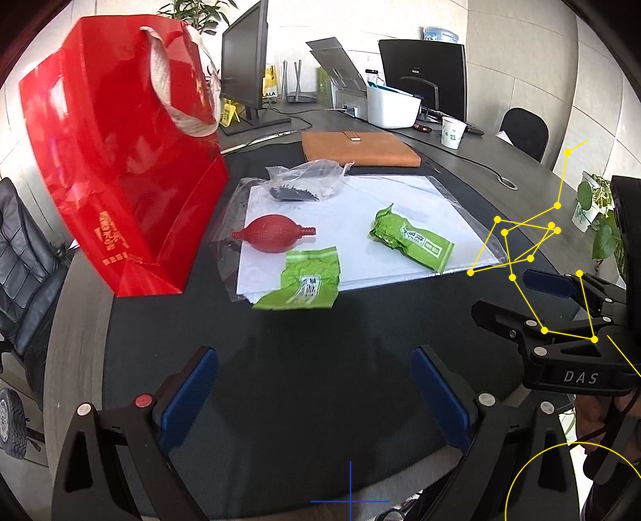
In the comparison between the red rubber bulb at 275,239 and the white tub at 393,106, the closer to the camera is the red rubber bulb.
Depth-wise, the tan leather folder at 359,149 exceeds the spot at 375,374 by 233 millimetres.
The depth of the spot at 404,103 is 550 millimetres.
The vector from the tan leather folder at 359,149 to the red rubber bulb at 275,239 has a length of 295 millimetres.
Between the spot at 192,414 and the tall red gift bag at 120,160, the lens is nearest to the spot at 192,414.
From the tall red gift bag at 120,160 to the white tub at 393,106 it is 693 millimetres.
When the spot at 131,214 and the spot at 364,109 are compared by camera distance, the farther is the spot at 364,109.
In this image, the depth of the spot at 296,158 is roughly 435 millimetres.
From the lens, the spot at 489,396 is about 64 millimetres away.
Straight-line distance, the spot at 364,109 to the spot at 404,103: 132 millimetres.
